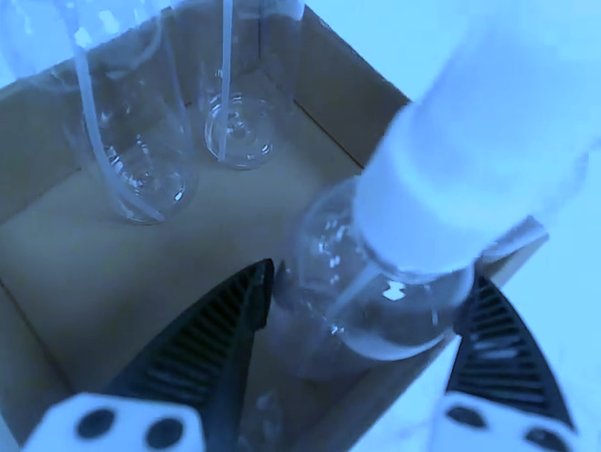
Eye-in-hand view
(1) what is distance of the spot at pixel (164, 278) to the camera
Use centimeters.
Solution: 18.6 centimetres
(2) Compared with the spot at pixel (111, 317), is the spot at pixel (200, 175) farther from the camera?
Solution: Yes
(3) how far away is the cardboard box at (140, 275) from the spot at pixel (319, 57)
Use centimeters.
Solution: 12.8 centimetres
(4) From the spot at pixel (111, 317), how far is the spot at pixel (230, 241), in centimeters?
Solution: 5.8 centimetres
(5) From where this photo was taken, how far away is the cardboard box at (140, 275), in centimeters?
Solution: 18.5 centimetres
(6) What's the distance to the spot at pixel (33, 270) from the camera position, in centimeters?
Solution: 18.2 centimetres
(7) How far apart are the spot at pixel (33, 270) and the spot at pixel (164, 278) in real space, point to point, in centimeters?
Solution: 5.5 centimetres
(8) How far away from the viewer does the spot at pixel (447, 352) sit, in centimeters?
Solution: 18.5 centimetres
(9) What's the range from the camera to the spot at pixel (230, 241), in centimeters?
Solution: 19.6 centimetres
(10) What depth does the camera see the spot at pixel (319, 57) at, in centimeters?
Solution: 20.0 centimetres
